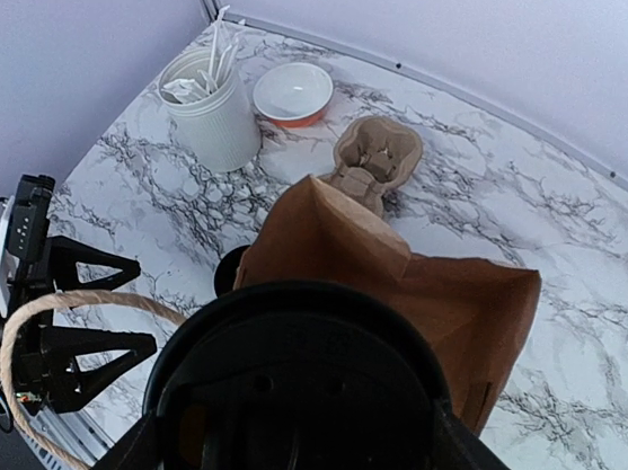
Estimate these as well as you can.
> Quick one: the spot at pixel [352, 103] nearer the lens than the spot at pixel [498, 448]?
No
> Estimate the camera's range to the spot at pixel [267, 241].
17.7 centimetres
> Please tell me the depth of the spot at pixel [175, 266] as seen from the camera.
51.0 centimetres
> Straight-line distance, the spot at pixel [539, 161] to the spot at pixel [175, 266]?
55.2 centimetres
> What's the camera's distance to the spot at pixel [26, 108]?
51.1 centimetres
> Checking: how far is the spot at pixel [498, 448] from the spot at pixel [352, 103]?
52.6 centimetres
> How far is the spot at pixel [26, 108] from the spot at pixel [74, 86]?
10.4 centimetres
